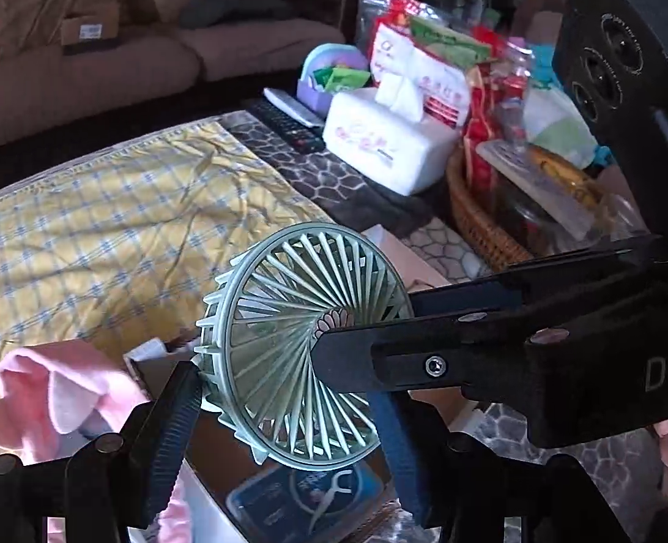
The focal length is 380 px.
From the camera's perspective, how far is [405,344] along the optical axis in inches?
3.66

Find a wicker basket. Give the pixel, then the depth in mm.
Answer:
[478, 222], 396 mm

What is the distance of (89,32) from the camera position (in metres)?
0.683

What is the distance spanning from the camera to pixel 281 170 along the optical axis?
1.621 feet

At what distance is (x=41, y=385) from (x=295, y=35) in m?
1.261

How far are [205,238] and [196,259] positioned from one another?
0.028m

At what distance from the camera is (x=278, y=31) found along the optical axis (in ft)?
3.515

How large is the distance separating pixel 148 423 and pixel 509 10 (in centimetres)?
347.9

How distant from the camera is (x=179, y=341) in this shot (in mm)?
241

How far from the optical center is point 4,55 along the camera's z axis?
0.711 metres

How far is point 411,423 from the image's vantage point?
3.33 inches

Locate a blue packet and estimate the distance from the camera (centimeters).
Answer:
(293, 499), 20.0 centimeters

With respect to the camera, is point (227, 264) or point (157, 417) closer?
point (157, 417)

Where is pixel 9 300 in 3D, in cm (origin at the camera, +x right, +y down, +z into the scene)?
(-30.6, 2.8, 26.1)

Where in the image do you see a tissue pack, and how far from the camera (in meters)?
[385, 142], 0.475 meters

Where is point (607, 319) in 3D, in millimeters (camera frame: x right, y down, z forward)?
(46, 8, 51)

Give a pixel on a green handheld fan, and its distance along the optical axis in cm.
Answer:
(287, 344), 11.0 cm

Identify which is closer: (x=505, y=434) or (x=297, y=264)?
(x=297, y=264)

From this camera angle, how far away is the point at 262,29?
1.052 metres

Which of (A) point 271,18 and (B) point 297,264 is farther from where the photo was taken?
(A) point 271,18

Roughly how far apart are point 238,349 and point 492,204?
437 mm

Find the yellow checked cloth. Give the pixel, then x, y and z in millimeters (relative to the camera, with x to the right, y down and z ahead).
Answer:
(42, 247), at (-310, -28, 316)
